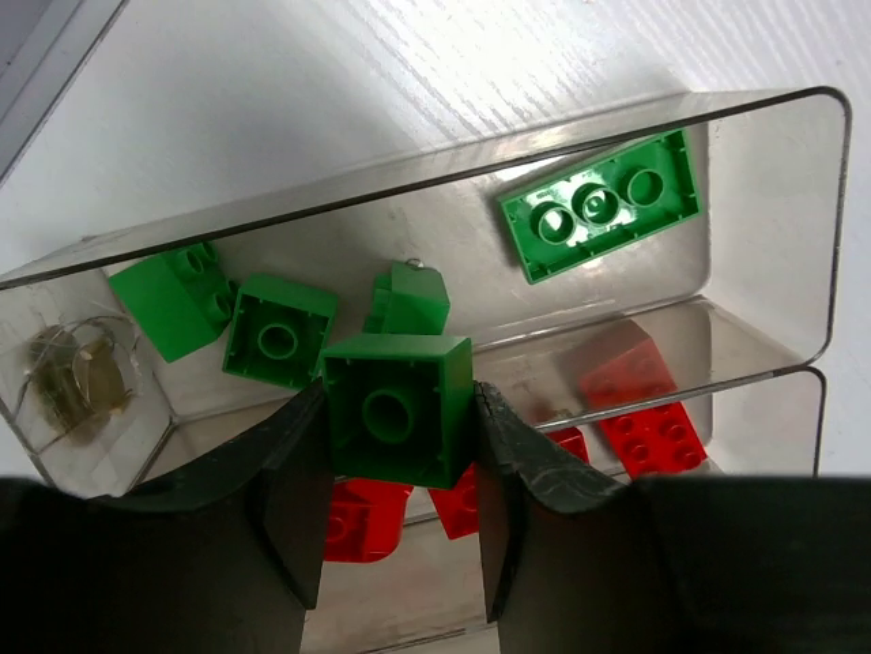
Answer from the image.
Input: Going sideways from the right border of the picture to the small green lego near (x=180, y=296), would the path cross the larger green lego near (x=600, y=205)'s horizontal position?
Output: yes
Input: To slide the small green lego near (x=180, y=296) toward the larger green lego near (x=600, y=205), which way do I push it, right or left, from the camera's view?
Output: right
